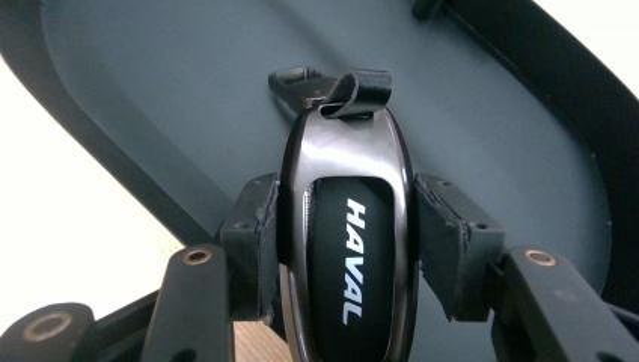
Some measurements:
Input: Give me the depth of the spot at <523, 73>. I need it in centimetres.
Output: 15 cm
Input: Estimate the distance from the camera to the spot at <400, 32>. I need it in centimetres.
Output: 15 cm
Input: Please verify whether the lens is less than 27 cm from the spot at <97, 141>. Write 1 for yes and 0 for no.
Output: 1
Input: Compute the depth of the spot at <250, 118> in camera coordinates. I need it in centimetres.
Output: 15 cm
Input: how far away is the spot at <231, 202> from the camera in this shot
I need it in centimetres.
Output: 14 cm
